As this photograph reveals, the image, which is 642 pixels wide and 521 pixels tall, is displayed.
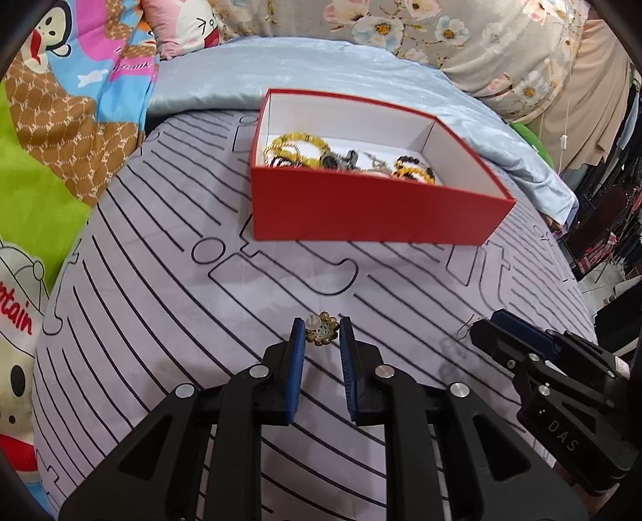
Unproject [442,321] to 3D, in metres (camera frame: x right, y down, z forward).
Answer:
(0.093, 0.047, 0.169)

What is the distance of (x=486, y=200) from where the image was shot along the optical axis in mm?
166

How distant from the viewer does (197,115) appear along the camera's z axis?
294 mm

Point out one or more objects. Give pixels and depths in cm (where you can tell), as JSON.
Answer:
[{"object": "small gold flower earring", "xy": [322, 332], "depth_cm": 12.8}, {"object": "floral cover", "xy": [481, 48]}]

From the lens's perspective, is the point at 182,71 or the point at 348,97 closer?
the point at 348,97

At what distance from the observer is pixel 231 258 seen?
0.551ft

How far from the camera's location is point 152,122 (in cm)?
28.1

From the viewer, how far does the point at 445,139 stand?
26.7 centimetres

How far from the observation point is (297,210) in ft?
0.53

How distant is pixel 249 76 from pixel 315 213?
35.9cm

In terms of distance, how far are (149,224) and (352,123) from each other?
0.26m

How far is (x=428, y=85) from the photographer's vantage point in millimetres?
654

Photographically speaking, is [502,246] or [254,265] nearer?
[254,265]

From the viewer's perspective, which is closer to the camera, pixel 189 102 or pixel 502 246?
pixel 502 246

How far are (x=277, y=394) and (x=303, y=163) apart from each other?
0.726ft

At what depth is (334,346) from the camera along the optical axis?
14.7 cm

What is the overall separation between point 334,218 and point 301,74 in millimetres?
393

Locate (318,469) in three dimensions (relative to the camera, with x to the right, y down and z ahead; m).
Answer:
(-0.002, 0.116, 0.101)
